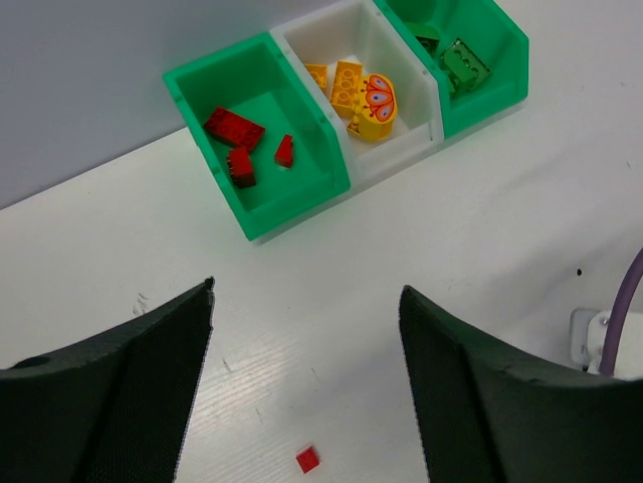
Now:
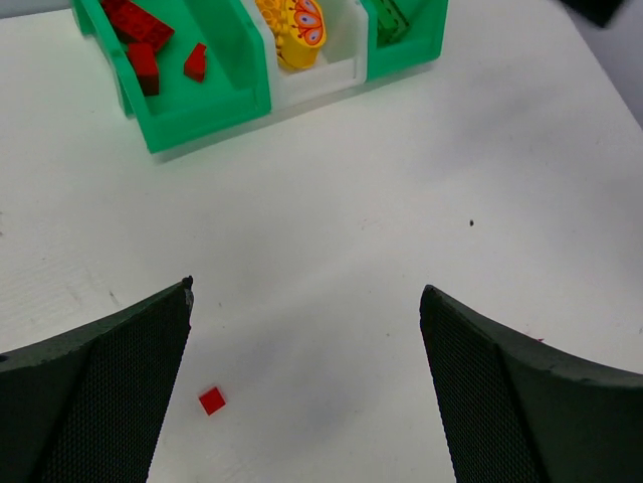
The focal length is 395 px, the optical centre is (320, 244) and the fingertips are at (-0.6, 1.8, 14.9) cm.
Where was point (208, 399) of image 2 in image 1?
[304, 458]
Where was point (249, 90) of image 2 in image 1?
[328, 173]
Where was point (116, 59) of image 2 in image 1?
[215, 174]
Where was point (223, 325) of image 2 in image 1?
[316, 388]
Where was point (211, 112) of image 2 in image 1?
[296, 199]
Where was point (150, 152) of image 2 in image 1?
[248, 240]
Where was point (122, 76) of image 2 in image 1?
[220, 186]
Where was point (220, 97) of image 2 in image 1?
[301, 184]
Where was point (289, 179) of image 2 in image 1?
[373, 246]
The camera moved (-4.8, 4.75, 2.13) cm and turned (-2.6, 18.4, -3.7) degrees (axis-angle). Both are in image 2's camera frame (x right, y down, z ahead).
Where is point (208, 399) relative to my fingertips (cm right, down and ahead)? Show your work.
Same point in image 1: (304, 458)
Lens distortion: small
Corrected for the turn = (304, 458) rotated by (2.6, -18.4, 3.7) degrees = (158, 444)
Parallax in x = 158 − 208 = -50 px
Pixels from centre = 158 − 320 = -162 px
Depth = (focal length × move right − pixels from centre × move ahead) / parallax = (395 × (-4.8) − (-162) × 2.13) / (-50) = (-1896 − (-345.06)) / (-50) = -1550.94 / (-50) = 31.0 cm
Right of the camera ≈ -8.8 cm
Down from the camera ≈ 12.3 cm
From the fingertips = (right, down, depth) − fingertips = (-8.8, 12.3, 31.0) − (-0.6, 1.8, 14.9) = (-8.2, 10.5, 16.1) cm
Between the fingers? no
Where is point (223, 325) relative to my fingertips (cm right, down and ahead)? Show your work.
Same point in image 1: (316, 388)
Lens distortion: small
Corrected for the turn = (316, 388) rotated by (2.6, -18.4, 3.7) degrees = (176, 371)
Parallax in x = 176 − 223 = -47 px
Pixels from centre = 176 − 320 = -144 px
Depth = (focal length × move right − pixels from centre × move ahead) / parallax = (395 × (-4.8) − (-144) × 2.13) / (-47) = (-1896 − (-306.72)) / (-47) = -1589.28 / (-47) = 33.8 cm
Right of the camera = (x − centre x) × depth / focal length = (223 − 320) × 33.8 / 395 = -8.3 cm
Down from the camera = (y − centre y) × depth / focal length = (325 − 244) × 33.8 / 395 = 6.9 cm
From the fingertips = (right, down, depth) − fingertips = (-8.3, 6.9, 33.8) − (-0.6, 1.8, 14.9) = (-7.7, 5.1, 18.9) cm
Between the fingers? no
